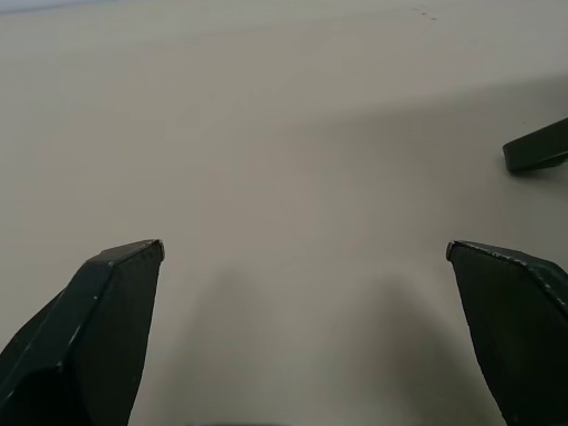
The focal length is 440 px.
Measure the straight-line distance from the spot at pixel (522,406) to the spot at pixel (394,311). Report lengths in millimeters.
41 mm
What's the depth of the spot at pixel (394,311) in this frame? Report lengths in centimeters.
11.1 cm
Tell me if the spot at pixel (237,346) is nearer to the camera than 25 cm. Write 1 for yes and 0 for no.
1
